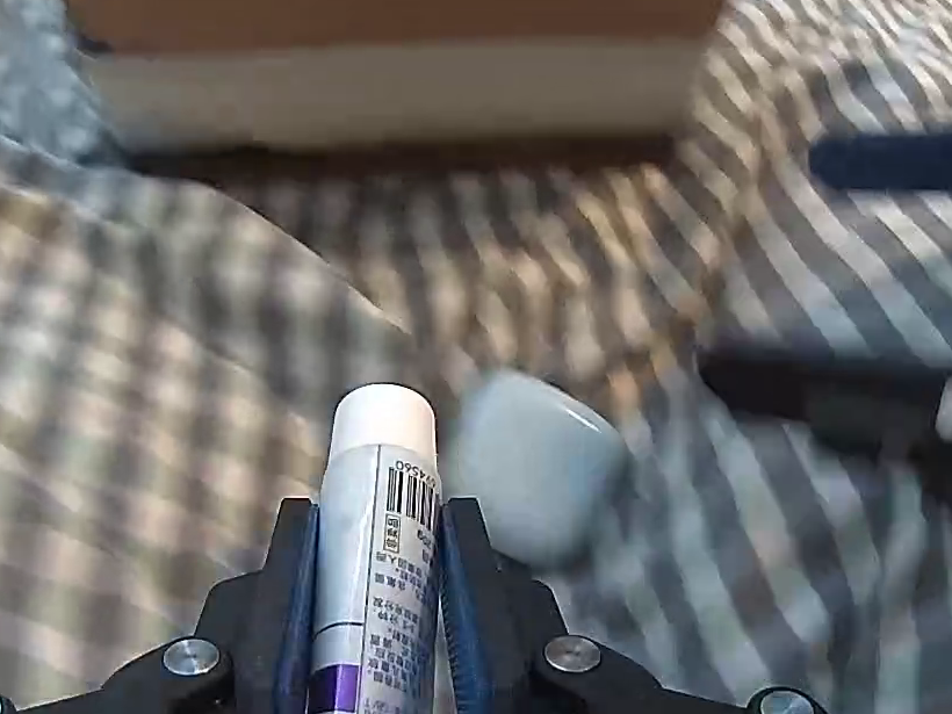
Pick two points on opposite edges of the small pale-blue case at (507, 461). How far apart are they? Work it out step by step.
Actual size ≈ 4.8 cm
Edges: (454, 434), (601, 508)
Apparent size = √((601 − 454)² + (508 − 434)²) = 165 px
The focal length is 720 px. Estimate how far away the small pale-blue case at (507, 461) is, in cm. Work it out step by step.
Distance from the camera = focal length × actual size / apparent size = 720 × 4.8 / 165 = 20.9 cm
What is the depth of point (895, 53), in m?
0.223
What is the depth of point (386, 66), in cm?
23.1
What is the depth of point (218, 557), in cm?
16.7
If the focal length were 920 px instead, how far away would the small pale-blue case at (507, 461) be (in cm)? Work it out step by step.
Distance from the camera = focal length × actual size / apparent size = 920 × 4.8 / 165 = 26.8 cm
